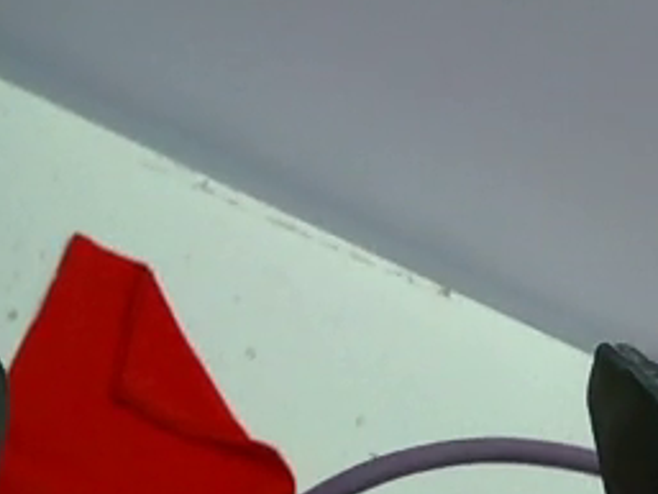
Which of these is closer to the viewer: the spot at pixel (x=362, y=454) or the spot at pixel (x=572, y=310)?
spot at pixel (x=362, y=454)
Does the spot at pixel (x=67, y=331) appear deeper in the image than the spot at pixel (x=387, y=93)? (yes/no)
No.
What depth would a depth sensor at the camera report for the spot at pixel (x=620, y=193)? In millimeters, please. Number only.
839
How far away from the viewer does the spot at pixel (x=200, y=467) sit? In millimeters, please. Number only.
583
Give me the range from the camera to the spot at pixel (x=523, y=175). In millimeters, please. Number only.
821
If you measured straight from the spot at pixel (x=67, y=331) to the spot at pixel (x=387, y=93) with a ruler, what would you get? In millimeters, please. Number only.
309
